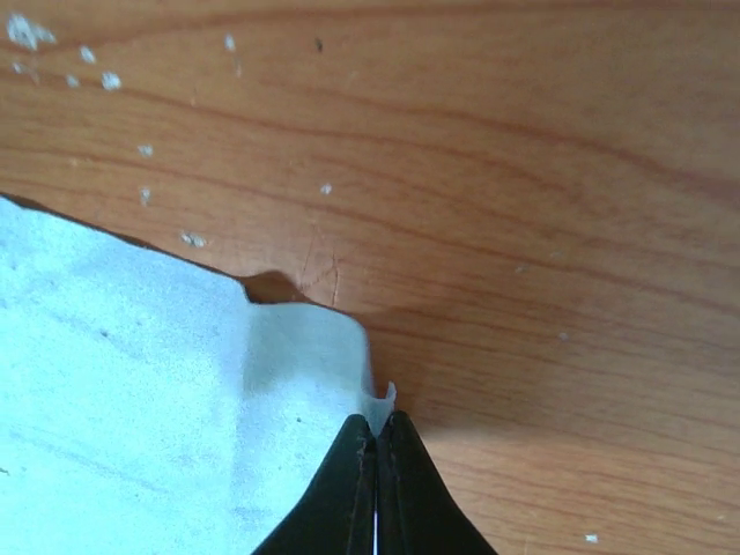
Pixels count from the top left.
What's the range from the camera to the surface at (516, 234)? 3.1 in or so.
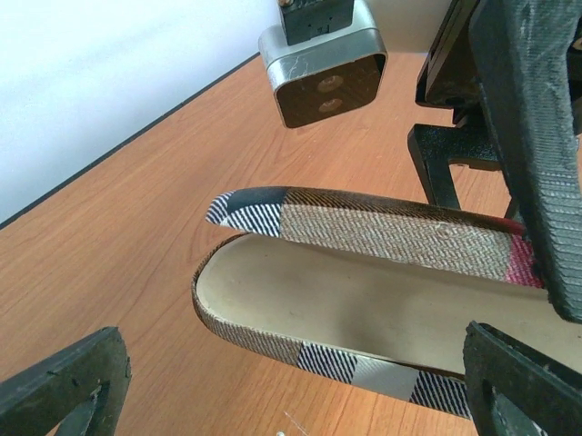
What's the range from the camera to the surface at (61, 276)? 12.5 in or so.
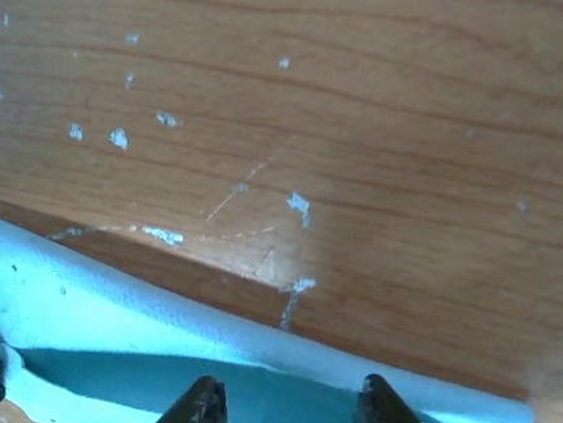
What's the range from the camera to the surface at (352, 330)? 4.3 in or so.
